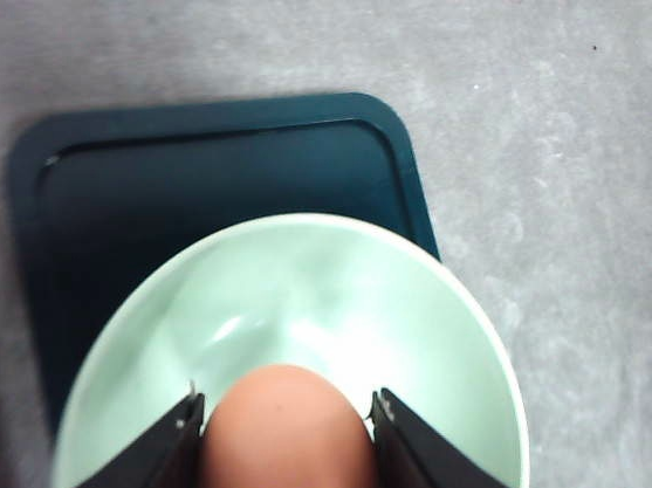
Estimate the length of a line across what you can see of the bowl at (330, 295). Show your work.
True size ≈ 12.6 cm
Edges: (86, 355), (505, 354)
Size in pixels = √((505 − 86)² + (355 − 354)²) = 419 px
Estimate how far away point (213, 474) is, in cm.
10.8
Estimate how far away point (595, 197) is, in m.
0.285
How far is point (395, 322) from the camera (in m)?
0.190
